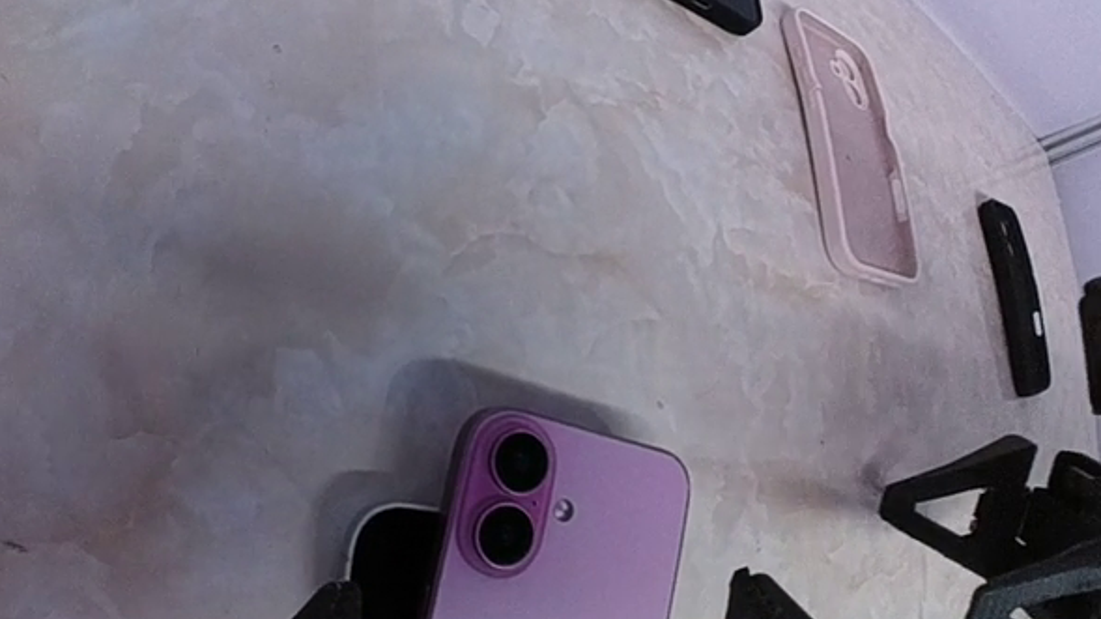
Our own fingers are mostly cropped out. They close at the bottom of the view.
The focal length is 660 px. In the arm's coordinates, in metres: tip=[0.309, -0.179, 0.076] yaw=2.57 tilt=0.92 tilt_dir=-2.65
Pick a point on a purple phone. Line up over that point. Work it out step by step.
Purple phone: pixel (563, 517)
Spot straight below the gripper: (417, 577)
Gap right in the image: about 0.037 m
Gap up in the image: about 0.013 m
Image right, in the arm's axes = (cos(yaw), sin(yaw)) = (cos(2.57), sin(2.57)) = (-0.841, 0.541)
Image up, in the arm's axes = (-sin(yaw), cos(yaw)) = (-0.541, -0.841)
Move = gap right * image right + gap up * image up = 0.037 * (-0.841, 0.541) + 0.013 * (-0.541, -0.841) = (-0.038, 0.009) m
New position = tip + move = (0.309, -0.179) + (-0.038, 0.009) = (0.271, -0.170) m
Length of the move = sqrt((-0.038)^2 + 0.009^2) = 0.039 m
Lined up before moving (within 0.02 m)? 0.039 >= 0.02, so no
